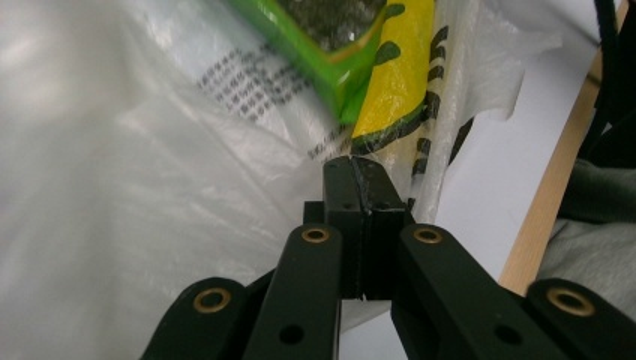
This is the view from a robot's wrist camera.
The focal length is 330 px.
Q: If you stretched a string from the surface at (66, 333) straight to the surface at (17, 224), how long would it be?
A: approximately 0.037 meters
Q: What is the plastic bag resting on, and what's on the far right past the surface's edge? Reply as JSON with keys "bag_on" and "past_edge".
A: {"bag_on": "white surface with a wood-coloured edge", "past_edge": "grey fabric and dark items"}
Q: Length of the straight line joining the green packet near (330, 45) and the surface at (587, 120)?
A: approximately 0.196 meters
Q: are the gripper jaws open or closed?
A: closed
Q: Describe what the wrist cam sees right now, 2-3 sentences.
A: A black gripper with brass-coloured pivot rings points at a translucent plastic bag with yellow and black printing. A green packet with dark contents visible is at the top of the view. A white surface with a wood-coloured edge is on the right, with grey fabric and dark items beyond it.
